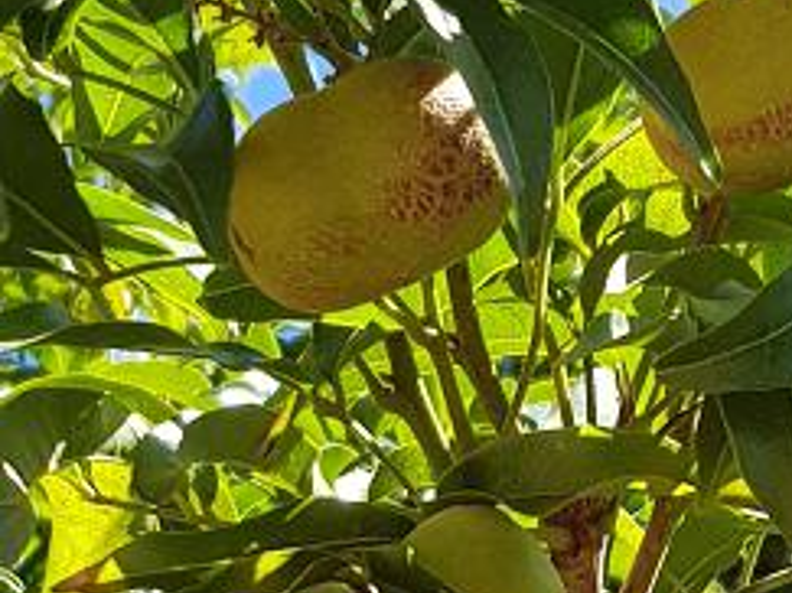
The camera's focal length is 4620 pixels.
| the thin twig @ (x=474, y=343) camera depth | 1117 mm |
